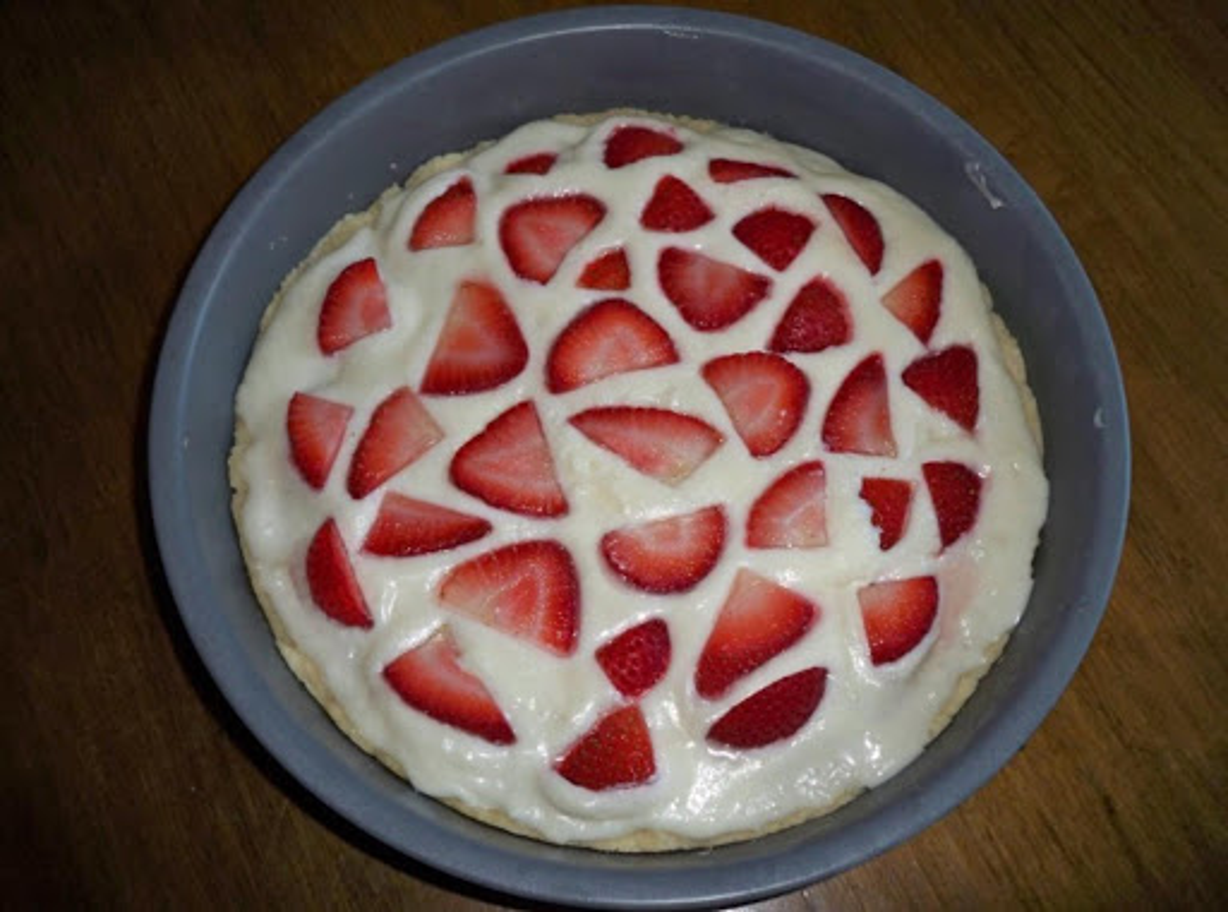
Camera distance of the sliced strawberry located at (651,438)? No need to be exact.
47 centimeters or so.
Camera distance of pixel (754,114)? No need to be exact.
53 centimeters or so.
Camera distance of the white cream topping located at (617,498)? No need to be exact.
47 centimeters or so.
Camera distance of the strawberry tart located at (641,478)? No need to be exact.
47 centimeters or so.
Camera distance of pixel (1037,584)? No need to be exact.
48 centimeters or so.
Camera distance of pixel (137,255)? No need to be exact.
54 centimeters or so.
